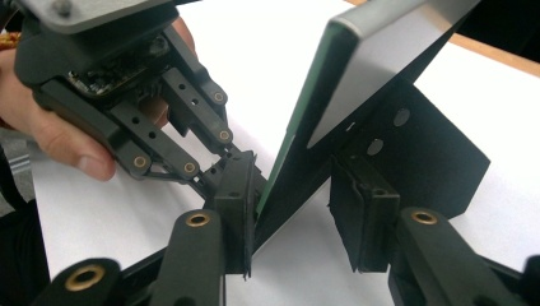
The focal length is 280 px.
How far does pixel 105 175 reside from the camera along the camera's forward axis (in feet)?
0.453

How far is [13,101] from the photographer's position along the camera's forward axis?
0.143 metres

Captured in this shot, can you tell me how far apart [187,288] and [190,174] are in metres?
0.094

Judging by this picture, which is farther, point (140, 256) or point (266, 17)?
point (266, 17)

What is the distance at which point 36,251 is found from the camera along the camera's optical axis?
0.787 feet

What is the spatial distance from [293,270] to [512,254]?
0.142m

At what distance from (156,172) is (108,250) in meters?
0.075

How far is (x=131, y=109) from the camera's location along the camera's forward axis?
0.133 meters

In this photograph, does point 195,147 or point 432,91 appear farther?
point 432,91

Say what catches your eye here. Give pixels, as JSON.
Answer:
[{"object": "black stand", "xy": [427, 158]}]

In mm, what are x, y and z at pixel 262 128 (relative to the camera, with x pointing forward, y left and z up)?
(254, 5, 24)

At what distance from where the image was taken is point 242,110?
0.887 ft

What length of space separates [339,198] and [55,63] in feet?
0.429

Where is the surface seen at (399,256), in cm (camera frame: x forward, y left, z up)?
(6.7, -3.2, -2.5)

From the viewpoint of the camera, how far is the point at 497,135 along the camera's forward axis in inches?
9.97

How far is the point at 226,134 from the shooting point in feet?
0.493

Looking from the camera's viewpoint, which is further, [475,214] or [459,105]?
[459,105]

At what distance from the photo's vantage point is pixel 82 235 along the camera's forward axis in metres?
0.179
